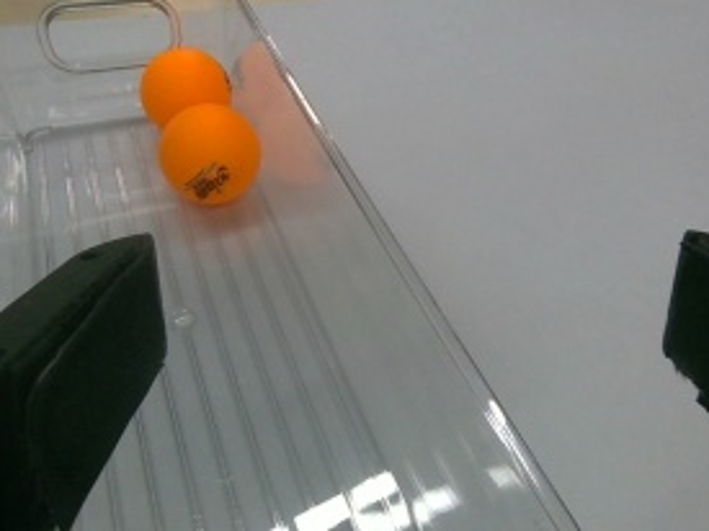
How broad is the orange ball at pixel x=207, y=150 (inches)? roughly 1.5 in
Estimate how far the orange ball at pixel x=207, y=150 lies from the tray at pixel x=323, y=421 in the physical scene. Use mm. roughly 107 mm
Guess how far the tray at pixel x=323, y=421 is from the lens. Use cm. roughly 18.2 cm
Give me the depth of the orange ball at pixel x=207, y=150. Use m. roughly 0.213 m
